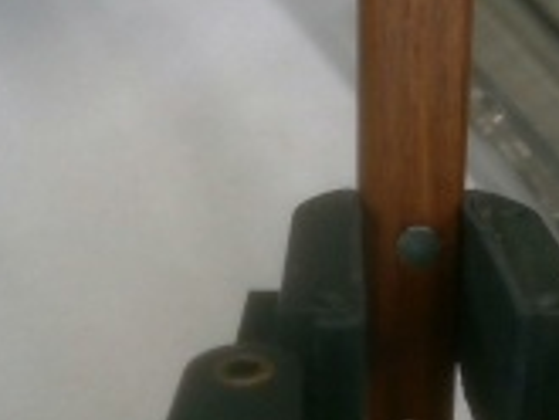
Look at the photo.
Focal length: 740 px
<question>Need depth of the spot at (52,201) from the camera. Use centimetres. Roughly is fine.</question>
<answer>24 centimetres.</answer>
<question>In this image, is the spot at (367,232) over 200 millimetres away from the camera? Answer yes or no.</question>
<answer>No.</answer>
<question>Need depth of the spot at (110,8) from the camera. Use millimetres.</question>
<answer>262 millimetres.</answer>
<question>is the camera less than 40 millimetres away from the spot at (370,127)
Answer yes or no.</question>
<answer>No.</answer>
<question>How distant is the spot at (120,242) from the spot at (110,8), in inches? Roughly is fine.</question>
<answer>3 inches.</answer>
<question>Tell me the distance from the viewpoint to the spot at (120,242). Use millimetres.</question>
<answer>232 millimetres.</answer>
